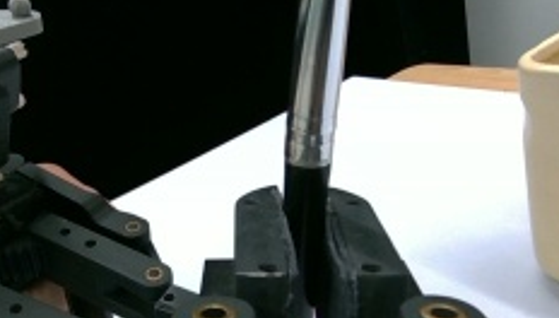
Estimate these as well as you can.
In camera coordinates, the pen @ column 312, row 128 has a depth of 8.9 centimetres.
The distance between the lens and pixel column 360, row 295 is 7.6 centimetres.
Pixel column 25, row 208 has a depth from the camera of 16.6 centimetres.
